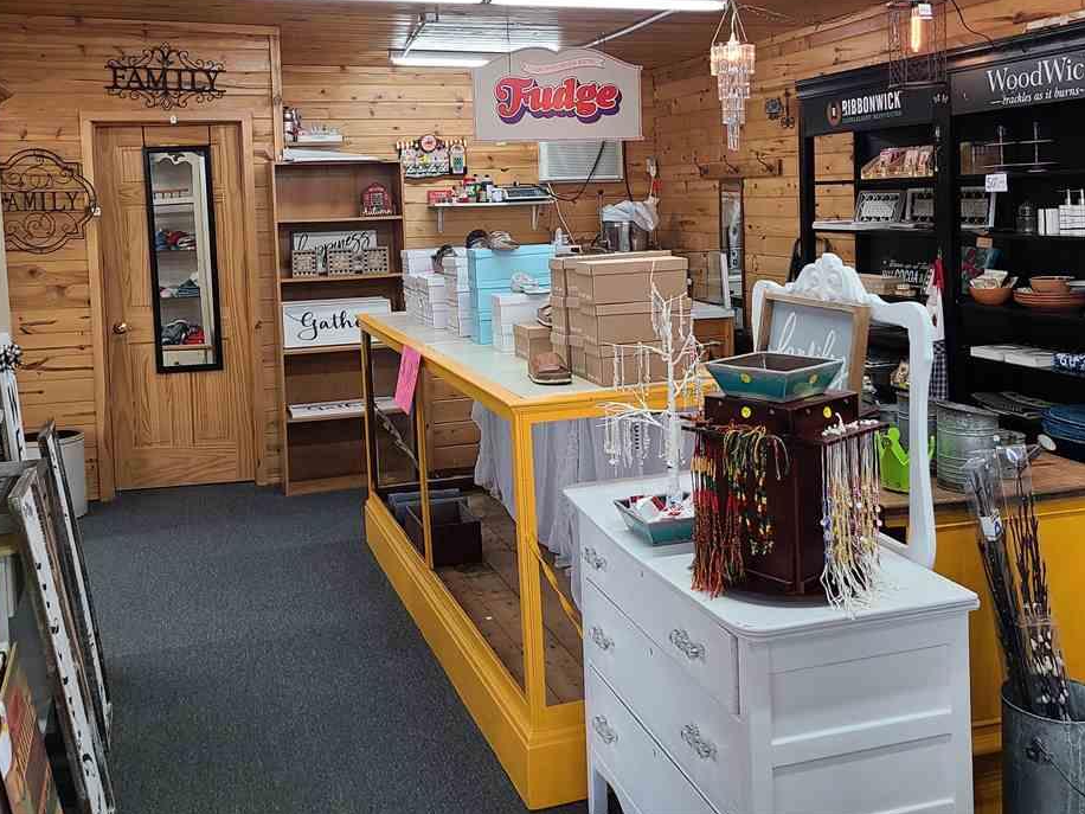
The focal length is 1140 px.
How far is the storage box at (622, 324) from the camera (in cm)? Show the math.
Endpoints: (568, 328), (691, 318)
Actual size ≈ 35.2 cm
Apparent size = √((691 - 568)² + (328 - 318)²) = 123 px
Depth = focal length × actual size / apparent size = 1140 × 35.2 / 123 = 326.2 cm
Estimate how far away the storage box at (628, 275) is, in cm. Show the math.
Endpoints: (553, 282), (687, 275)
Actual size ≈ 38.3 cm
Apparent size = √((687 - 553)² + (282 - 275)²) = 134 px
Depth = focal length × actual size / apparent size = 1140 × 38.3 / 134 = 325.8 cm
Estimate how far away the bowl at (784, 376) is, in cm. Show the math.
Endpoints: (707, 367), (840, 381)
Actual size ≈ 24.7 cm
Apparent size = √((840 - 707)² + (381 - 367)²) = 134 px
Depth = focal length × actual size / apparent size = 1140 × 24.7 / 134 = 210.1 cm
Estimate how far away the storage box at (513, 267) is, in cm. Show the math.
Endpoints: (467, 263), (554, 256)
Actual size ≈ 32.4 cm
Apparent size = √((554 - 467)² + (263 - 256)²) = 87 px
Depth = focal length × actual size / apparent size = 1140 × 32.4 / 87 = 424.6 cm
